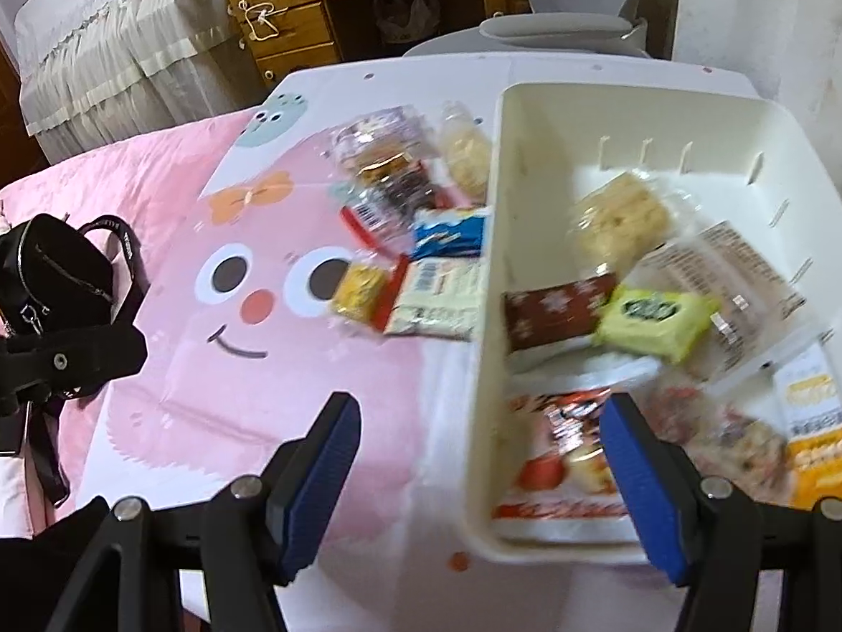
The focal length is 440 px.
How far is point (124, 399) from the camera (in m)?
0.299
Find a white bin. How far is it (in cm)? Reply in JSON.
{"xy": [743, 157], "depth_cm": 33.6}
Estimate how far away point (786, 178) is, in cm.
29.3
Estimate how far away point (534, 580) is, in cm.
21.1
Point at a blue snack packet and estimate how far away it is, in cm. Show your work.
Pixel: (452, 232)
Opposite edges: (448, 209), (450, 257)
Apparent size = √((450 − 448)² + (257 − 209)²) = 48 px
Physical size ≈ 3.8 cm
Depth = focal length × physical size / apparent size = 440 × 3.8 / 48 = 34.8 cm
